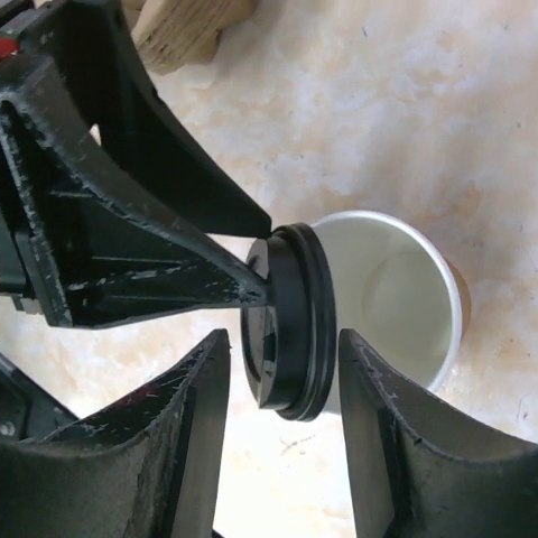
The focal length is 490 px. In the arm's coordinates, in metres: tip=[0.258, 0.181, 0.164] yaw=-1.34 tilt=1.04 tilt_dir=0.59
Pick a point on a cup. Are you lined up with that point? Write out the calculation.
Cup: at (397, 296)
Where the gripper would land if lowered vertically: (423, 325)
Gap right in the image ≈ -0.016 m
Gap up in the image ≈ 0.017 m
Image right, in the arm's axes = (cos(yaw), sin(yaw)) = (cos(-1.34), sin(-1.34)) = (0.229, -0.973)
Image up, in the arm's axes = (-sin(yaw), cos(yaw)) = (0.973, 0.229)
Move = gap right · image right + gap up · image up = -0.016 · (0.229, -0.973) + 0.017 · (0.973, 0.229) = (0.013, 0.019) m
Goal = tip + move = (0.258, 0.181) + (0.013, 0.019) = (0.271, 0.200) m
Length of the move = √(0.013² + 0.019²) = 0.023 m
Lined up (within 0.02 m)? 0.023 ≥ 0.02, so no
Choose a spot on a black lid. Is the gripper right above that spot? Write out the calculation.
Black lid: at (288, 330)
Where the gripper would land if lowered vertically: (423, 325)
Gap right in the image ≈ -0.020 m
Gap up in the image ≈ 0.001 m
Image right, in the arm's axes = (cos(yaw), sin(yaw)) = (cos(-1.34), sin(-1.34)) = (0.229, -0.973)
Image up, in the arm's axes = (-sin(yaw), cos(yaw)) = (0.973, 0.229)
Move = gap right · image right + gap up · image up = -0.020 · (0.229, -0.973) + 0.001 · (0.973, 0.229) = (-0.004, 0.020) m
Goal = tip + move = (0.258, 0.181) + (-0.004, 0.020) = (0.254, 0.201) m
Length of the move = √((-0.004)² + 0.020²) = 0.02040 m
Lined up (within 0.02 m)? 0.02040 ≥ 0.02, so no
